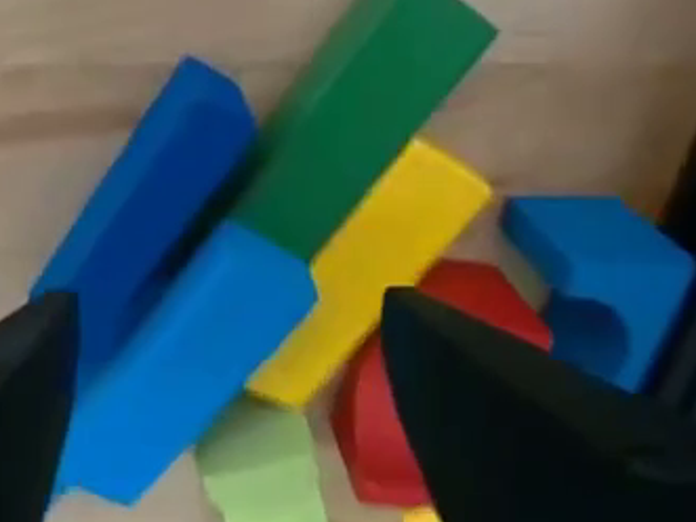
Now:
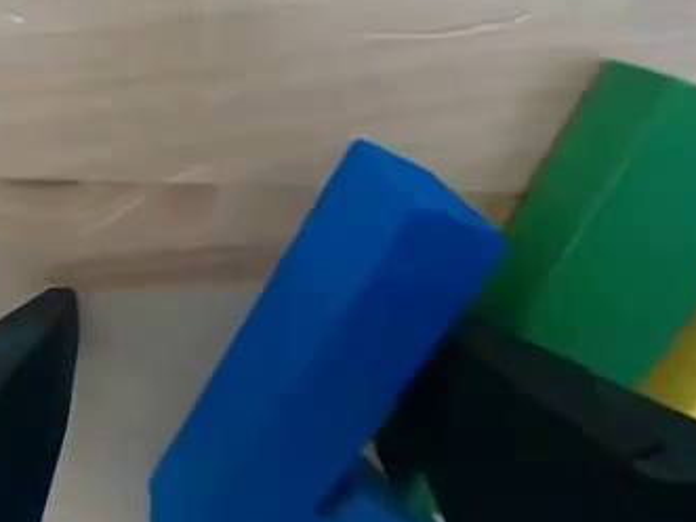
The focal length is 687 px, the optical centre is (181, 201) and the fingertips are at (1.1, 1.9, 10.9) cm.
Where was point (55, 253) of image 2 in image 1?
out of view
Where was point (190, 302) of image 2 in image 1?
[33, 153]
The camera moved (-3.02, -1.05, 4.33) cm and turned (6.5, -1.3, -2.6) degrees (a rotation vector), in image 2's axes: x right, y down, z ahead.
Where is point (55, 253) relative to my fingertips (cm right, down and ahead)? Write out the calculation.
In image 1: out of view, so can't triangulate
Depth ≈ 10.4 cm
Right of the camera = (x - centre x) × depth / focal length = (55 - 181) × 10.4 / 687 = -1.9 cm
Down from the camera = (y - centre y) × depth / focal length = (253 - 201) × 10.4 / 687 = 0.8 cm
Offset = (right, down, depth) - fingertips = (-1.9, 0.8, 10.4) - (1.1, 1.9, 10.9) = (-3.0, -1.1, -0.5) cm
Between the fingers? maybe
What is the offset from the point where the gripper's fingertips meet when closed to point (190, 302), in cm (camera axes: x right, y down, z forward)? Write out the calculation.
In image 1: (33, 153)
Lens distortion: small
Corrected for the turn = (33, 153) rotated by (-6.5, 1.3, 2.6) degrees = (50, 225)
Disparity in x = 50 - 190 = -140 px
Pixels from centre = 50 - 181 = -131 px
Depth = (focal length × move right - pixels from centre × move ahead) / disparity = (687 × (-3.02) - (-131) × 4.33) / (-140) = (-2074.74 - (-567.23)) / (-140) = -1507.51 / (-140) = 10.8 cm
Right of the camera = (x - centre x) × depth / focal length = (190 - 181) × 10.8 / 687 = 0.1 cm
Down from the camera = (y - centre y) × depth / focal length = (302 - 201) × 10.8 / 687 = 1.6 cm
Offset = (right, down, depth) - fingertips = (0.1, 1.6, 10.8) - (1.1, 1.9, 10.9) = (-1.0, -0.3, -0.1) cm
Between the fingers? yes
